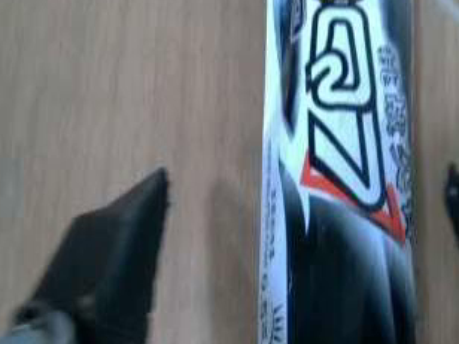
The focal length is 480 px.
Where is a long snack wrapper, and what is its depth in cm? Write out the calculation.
Position in the image: (337, 282)
Edges: (263, 177), (410, 177)
Size in the image = 410 − 263 = 147 px
Physical size ≈ 3.8 cm
Depth = focal length × physical size ÷ size in the image = 480 × 3.8 ÷ 147 = 12.4 cm
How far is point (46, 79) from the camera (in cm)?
17.9
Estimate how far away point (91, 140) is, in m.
0.168
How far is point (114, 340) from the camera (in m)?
0.089
